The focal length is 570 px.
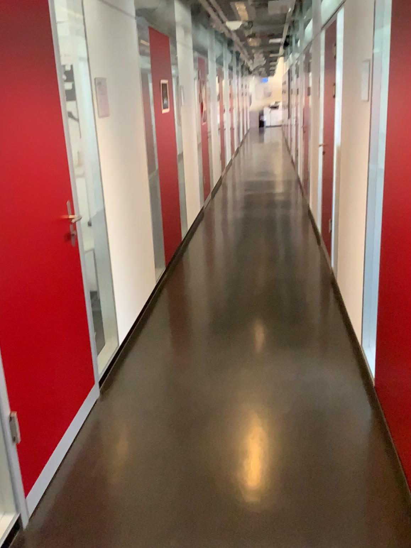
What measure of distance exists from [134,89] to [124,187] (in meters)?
0.86

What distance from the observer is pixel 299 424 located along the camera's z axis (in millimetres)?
2819

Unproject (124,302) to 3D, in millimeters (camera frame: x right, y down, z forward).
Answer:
(-552, 192, 3819)

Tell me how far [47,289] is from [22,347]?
0.35 meters

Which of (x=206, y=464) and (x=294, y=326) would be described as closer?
(x=206, y=464)

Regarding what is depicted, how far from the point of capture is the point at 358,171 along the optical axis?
127 inches

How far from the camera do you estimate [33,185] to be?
2.37 meters

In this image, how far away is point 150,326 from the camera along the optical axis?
4142 millimetres

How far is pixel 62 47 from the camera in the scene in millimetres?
2952

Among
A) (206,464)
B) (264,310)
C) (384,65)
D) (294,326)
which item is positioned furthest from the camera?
(264,310)

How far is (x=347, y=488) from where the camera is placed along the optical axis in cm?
235

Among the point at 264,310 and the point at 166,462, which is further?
the point at 264,310

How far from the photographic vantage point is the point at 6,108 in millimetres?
2118

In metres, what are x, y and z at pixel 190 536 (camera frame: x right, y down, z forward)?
(-0.06, 0.99, 2.14)

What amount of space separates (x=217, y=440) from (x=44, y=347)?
0.94 metres

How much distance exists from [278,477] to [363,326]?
3.84 feet

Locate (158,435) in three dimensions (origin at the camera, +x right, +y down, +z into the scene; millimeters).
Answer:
(-231, 794, 2785)

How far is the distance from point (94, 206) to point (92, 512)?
1678mm

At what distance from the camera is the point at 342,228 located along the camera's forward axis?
12.1 feet

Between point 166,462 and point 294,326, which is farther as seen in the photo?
point 294,326

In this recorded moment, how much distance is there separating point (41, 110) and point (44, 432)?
140 cm

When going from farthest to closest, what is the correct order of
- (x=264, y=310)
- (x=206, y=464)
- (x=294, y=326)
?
(x=264, y=310) → (x=294, y=326) → (x=206, y=464)

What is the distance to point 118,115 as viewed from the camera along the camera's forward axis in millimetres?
3821
